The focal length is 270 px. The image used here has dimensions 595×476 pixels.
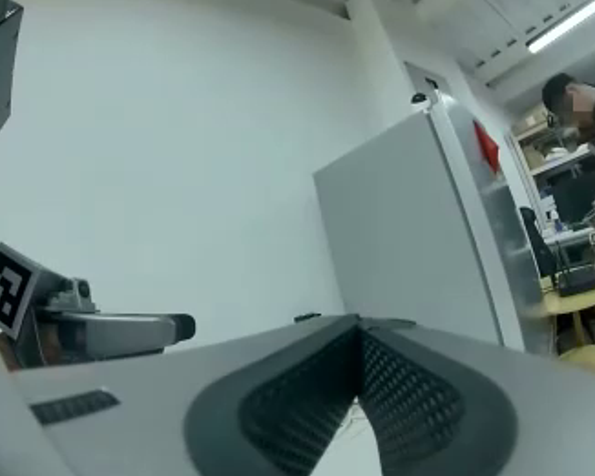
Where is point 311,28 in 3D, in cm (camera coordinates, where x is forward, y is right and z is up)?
(137.8, 3.3, 126.0)

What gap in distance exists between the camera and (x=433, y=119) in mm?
616

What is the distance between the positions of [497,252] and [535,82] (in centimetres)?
351.6

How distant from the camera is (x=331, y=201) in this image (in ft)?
3.142

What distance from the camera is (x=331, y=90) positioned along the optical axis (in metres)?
1.323

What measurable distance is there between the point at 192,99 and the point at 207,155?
25.1 centimetres

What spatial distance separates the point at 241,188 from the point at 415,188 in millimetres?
616

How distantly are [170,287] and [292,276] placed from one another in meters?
0.409

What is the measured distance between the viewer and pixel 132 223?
2.755 feet

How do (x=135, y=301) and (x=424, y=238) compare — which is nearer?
(x=424, y=238)

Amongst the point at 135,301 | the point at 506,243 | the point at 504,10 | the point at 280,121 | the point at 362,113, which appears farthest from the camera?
the point at 504,10

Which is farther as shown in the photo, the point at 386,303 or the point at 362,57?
the point at 362,57

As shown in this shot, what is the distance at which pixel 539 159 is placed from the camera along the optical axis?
2.227 meters

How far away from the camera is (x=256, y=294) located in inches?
37.74

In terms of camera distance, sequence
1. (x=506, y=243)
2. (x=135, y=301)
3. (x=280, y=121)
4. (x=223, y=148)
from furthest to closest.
(x=280, y=121) > (x=223, y=148) > (x=135, y=301) > (x=506, y=243)

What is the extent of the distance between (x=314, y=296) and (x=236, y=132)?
0.700 m

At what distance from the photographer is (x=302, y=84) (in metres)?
1.244

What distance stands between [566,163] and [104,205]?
12.691ft

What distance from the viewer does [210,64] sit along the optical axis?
1.049 m

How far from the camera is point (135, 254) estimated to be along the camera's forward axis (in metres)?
0.829

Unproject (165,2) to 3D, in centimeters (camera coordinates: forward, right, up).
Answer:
(99.3, -69.4, 105.5)

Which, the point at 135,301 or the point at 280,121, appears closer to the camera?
the point at 135,301

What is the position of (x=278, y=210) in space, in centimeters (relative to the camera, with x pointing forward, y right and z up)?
(105.7, -7.4, 10.2)
